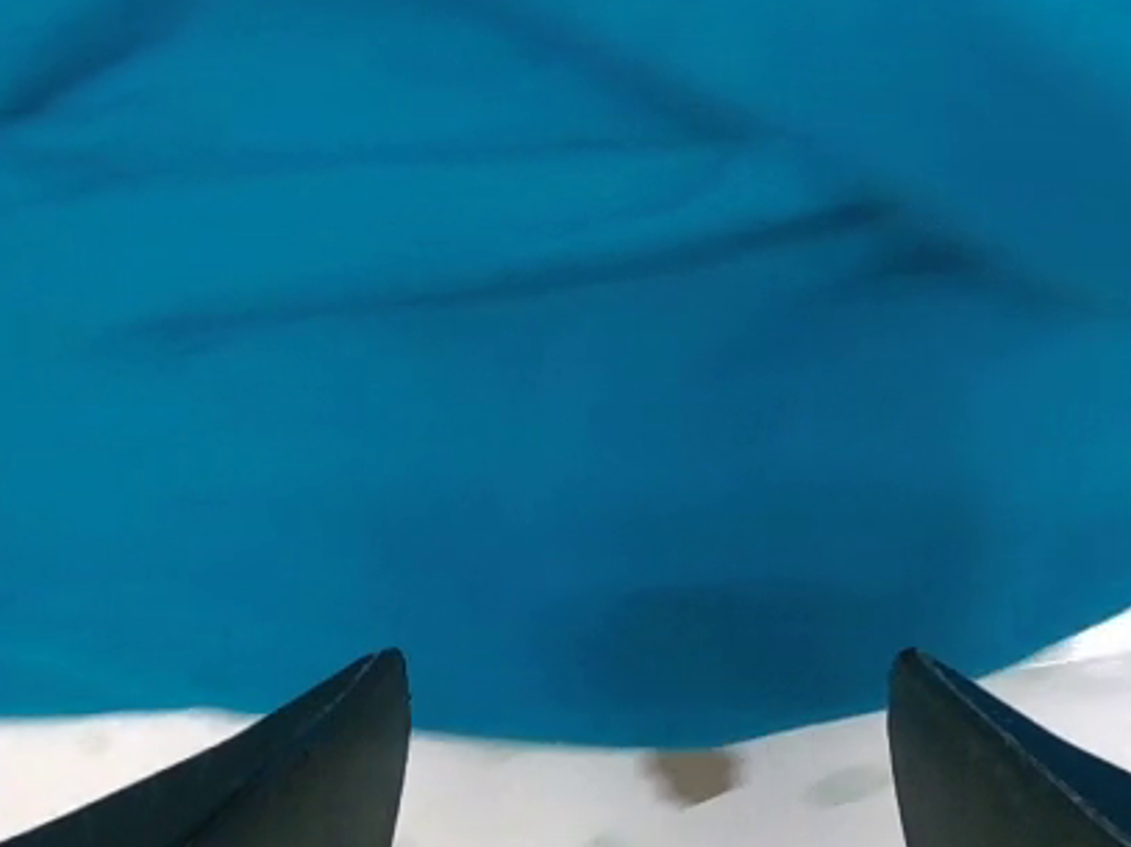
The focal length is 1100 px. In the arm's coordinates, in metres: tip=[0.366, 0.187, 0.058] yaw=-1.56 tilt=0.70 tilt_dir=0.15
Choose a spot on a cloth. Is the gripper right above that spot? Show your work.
Cloth: at (648, 298)
Going straight down, the gripper lands at: (677, 607)
Offset right in the image ≈ -0.004 m
Offset up in the image ≈ 0.053 m
Image right, in the arm's axes = (cos(yaw), sin(yaw)) = (cos(-1.56), sin(-1.56)) = (0.011, -1.000)
Image up, in the arm's axes = (-sin(yaw), cos(yaw)) = (1.000, 0.011)
Move = offset right * image right + offset up * image up = -0.004 * (0.011, -1.000) + 0.053 * (1.000, 0.011) = (0.053, 0.005) m
Goal = tip + move = (0.366, 0.187) + (0.053, 0.005) = (0.419, 0.192) m
Distance to move = sqrt(0.053^2 + 0.005^2) = 0.053 m
Lined up (within 0.02 m)? 0.053 >= 0.02, so no
